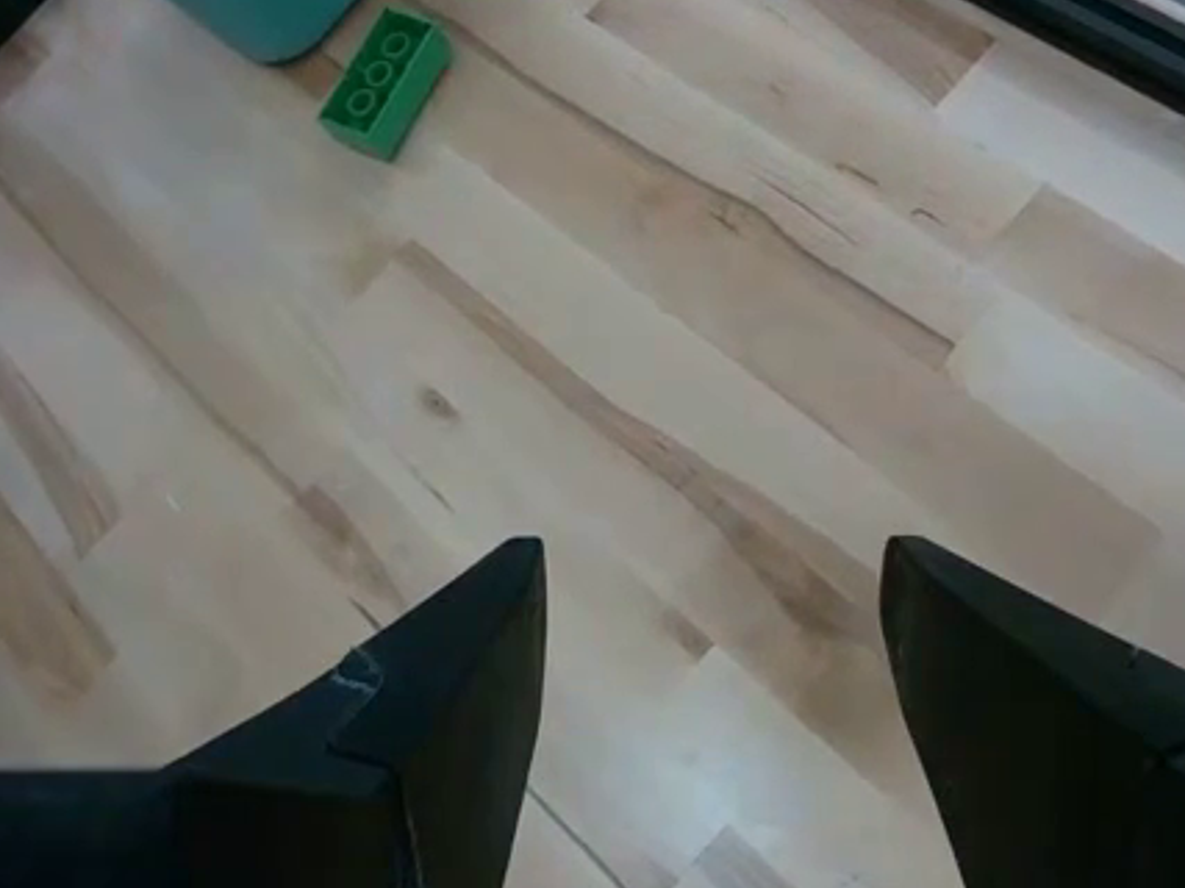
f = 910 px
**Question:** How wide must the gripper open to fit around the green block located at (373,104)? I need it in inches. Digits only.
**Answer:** 1.5

